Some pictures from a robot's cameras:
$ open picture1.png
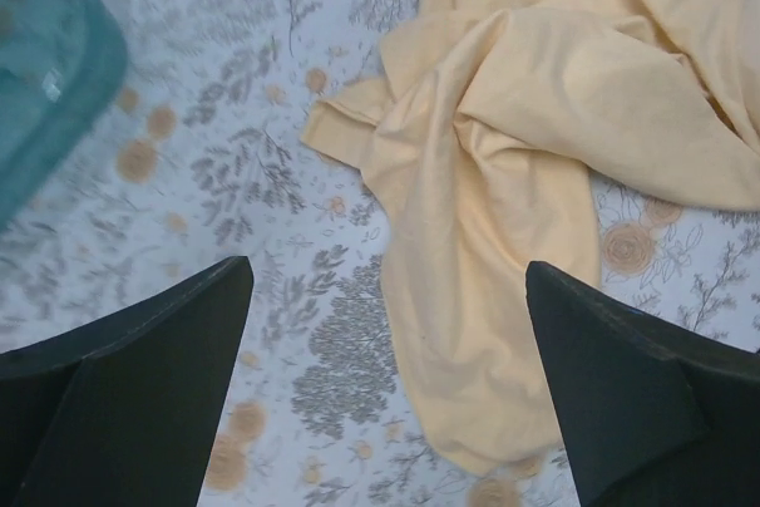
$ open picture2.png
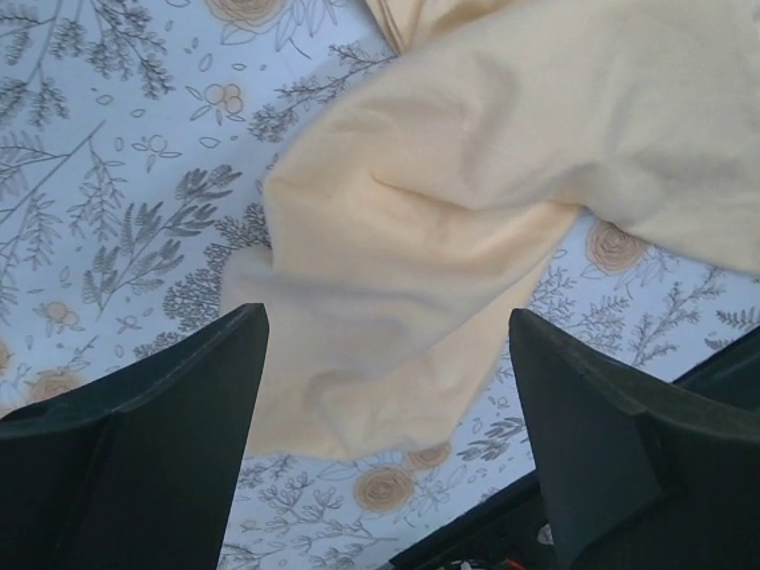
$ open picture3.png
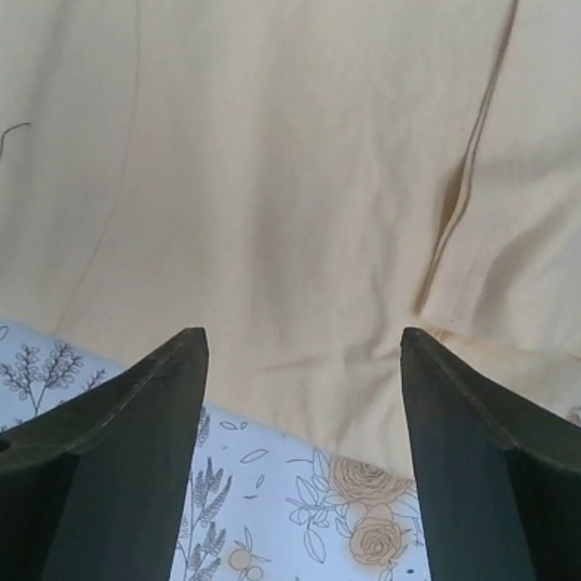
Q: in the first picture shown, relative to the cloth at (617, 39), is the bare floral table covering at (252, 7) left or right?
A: Left
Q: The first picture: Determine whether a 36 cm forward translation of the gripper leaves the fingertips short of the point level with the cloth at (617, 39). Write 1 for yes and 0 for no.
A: 0
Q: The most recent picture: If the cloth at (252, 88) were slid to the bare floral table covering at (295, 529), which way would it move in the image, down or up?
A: Down
